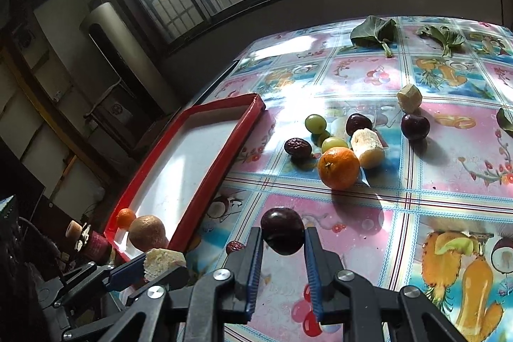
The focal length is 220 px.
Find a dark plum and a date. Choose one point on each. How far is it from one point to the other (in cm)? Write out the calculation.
Dark plum: at (283, 235), depth ≈ 11.8 cm
Date: at (298, 148), depth ≈ 22.5 cm
Gap across the image ≈ 6.5 cm
Depth gap = 22.5 − 11.8 = 10.7 cm
Distance = √(gap across the image² + depth gap²) = √(6.5² + 10.7²) = 12.5 cm
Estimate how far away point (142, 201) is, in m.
0.322
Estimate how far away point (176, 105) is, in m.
1.826
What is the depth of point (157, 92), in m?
1.618
